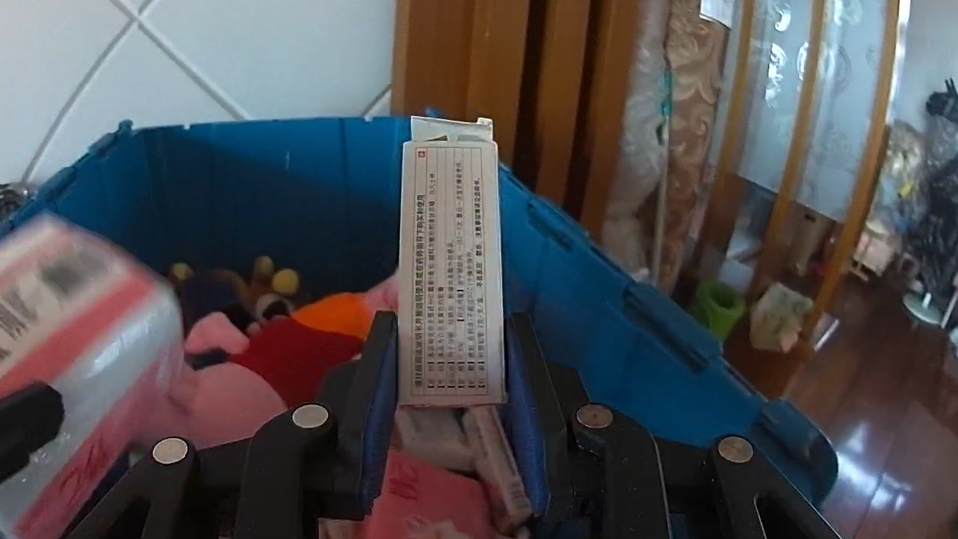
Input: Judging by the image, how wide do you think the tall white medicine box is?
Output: ~2.6 centimetres
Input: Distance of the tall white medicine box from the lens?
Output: ~11.8 centimetres
